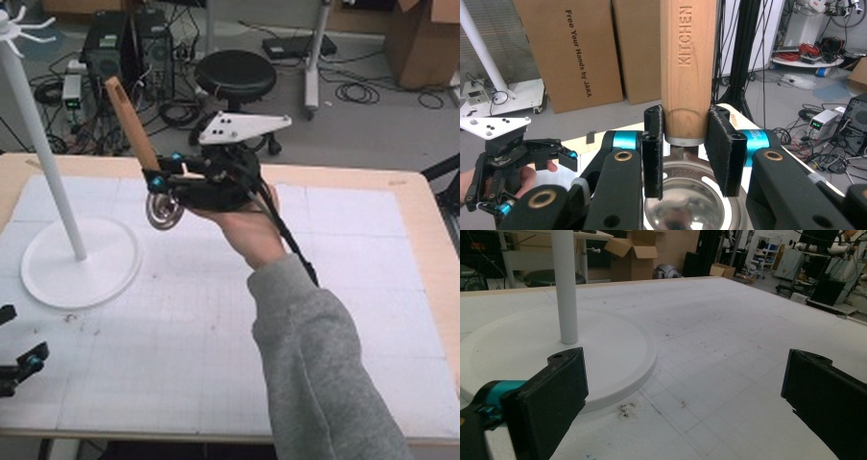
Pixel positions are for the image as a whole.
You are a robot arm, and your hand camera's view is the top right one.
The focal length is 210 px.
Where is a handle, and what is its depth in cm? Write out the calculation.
Pixel: (685, 57)
Endpoints: (661, 73), (712, 73)
Apparent span = 712 - 661 = 51 px
Real span ≈ 2.4 cm
Depth = focal length × real span / apparent span = 210 × 2.4 / 51 = 9.9 cm
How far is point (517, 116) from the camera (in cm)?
190.9
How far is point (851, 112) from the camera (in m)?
1.26
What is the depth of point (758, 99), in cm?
199.7
